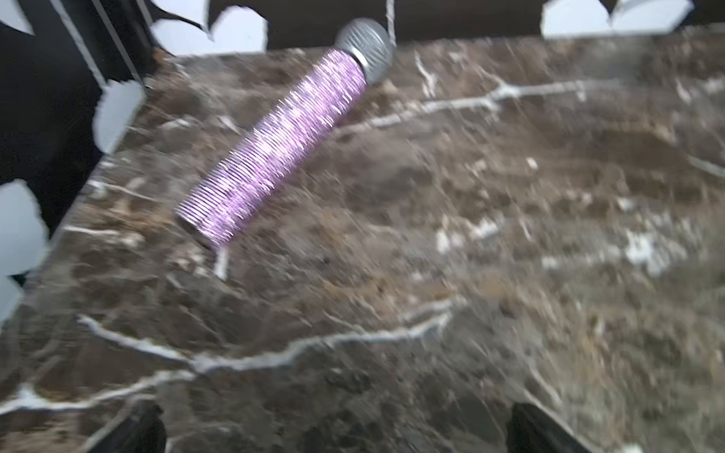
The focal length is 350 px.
[request] If you stretched a string from the point at (411, 449) straight to the point at (177, 308), how long would it be?
[reply] ~150 millimeters
[request] How far into the scene is the point at (177, 308), counting from the camera?
[reply] ~208 millimeters
[request] What's the distance from my viewpoint to the glittery purple microphone at pixel (276, 154)?
[reply] ~242 millimeters
